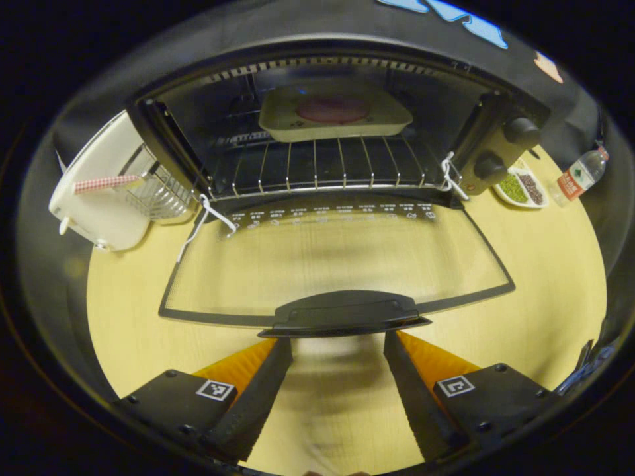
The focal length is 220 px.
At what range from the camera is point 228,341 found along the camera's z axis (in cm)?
17.0

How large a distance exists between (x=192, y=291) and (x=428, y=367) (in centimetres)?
22.6

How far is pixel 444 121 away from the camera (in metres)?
0.15

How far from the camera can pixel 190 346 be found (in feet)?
0.55

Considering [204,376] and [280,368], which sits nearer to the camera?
[204,376]

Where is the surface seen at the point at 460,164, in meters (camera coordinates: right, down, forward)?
(0.140, -0.084, 0.162)

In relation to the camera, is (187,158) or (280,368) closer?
(280,368)

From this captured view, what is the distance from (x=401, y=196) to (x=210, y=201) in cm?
19.8

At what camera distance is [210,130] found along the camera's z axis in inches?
7.09

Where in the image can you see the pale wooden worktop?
(127, 317)

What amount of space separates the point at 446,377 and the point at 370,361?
0.345 ft

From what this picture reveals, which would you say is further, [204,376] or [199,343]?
[199,343]

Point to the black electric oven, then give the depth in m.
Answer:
(332, 99), 0.207 m

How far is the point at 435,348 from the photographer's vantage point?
0.317ft

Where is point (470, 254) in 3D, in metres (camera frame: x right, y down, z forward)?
(0.169, 0.020, 0.189)

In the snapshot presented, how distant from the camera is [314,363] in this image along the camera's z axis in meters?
0.16

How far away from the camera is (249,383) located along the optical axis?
76mm

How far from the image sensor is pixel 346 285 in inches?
7.34
